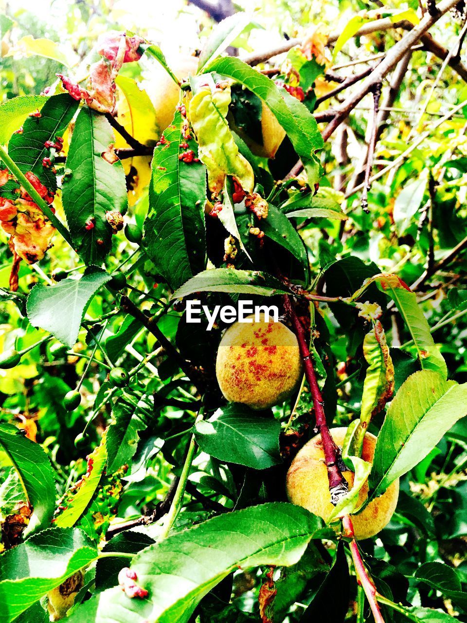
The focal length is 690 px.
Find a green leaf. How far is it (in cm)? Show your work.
Location: (176, 208)
Edge pixels: (176, 112), (176, 286)
Span in pixels = 286 - 112 = 174 px
Physical span ≈ 9.0 cm
Depth = focal length * physical span / span in pixels = 690 * 9.0 / 174 = 35.7 cm
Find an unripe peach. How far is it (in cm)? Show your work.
Location: (319, 490)
Edge pixels: (294, 459), (389, 518)
Span in pixels = sqrt((389 - 294)^2 + (518 - 459)^2) = 112 px
Physical span ≈ 5.5 cm
Depth = focal length * physical span / span in pixels = 690 * 5.5 / 112 = 33.9 cm
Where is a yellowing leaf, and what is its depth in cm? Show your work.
Location: (218, 139)
Edge pixels: (202, 86), (245, 190)
Span in pixels = sqrt((245 - 202)^2 + (190 - 86)^2) = 113 px
Physical span ≈ 5.7 cm
Depth = focal length * physical span / span in pixels = 690 * 5.7 / 113 = 34.8 cm
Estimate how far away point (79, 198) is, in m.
0.344
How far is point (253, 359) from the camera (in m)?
0.363
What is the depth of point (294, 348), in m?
0.371
